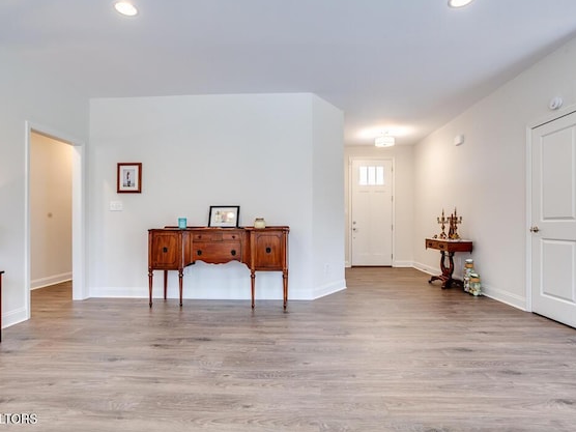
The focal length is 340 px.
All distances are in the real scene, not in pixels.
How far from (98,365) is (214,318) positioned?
1.23 m

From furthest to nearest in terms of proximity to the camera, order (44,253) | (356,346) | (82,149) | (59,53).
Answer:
(44,253) > (82,149) > (59,53) > (356,346)

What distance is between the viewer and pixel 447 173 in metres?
5.63

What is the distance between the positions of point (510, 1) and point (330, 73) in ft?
5.20

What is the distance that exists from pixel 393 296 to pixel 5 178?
169 inches

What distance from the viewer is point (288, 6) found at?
2479 millimetres

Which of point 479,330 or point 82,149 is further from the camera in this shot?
point 82,149

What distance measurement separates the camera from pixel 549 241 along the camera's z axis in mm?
3362

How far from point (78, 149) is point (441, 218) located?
5.30 m

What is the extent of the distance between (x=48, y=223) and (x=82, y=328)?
2.91 meters

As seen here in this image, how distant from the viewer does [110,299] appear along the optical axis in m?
4.02

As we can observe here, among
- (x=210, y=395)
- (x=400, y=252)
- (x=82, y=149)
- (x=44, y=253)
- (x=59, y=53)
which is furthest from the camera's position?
(x=400, y=252)

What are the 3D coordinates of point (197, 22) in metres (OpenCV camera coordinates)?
(-0.71, -1.51, 2.63)

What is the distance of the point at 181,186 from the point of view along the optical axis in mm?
4198

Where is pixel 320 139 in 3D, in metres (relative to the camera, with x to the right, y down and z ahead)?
(0.41, -0.98, 4.38)

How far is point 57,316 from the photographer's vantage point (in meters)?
3.28

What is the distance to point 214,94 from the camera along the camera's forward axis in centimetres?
420

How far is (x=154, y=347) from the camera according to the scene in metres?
2.48

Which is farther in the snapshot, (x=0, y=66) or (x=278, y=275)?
(x=278, y=275)

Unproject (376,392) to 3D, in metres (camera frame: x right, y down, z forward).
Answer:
(0.48, 0.96, 1.87)

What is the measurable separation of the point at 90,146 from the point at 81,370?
3.11 meters

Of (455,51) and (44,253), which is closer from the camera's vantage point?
(455,51)

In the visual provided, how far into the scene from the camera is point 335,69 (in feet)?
11.6
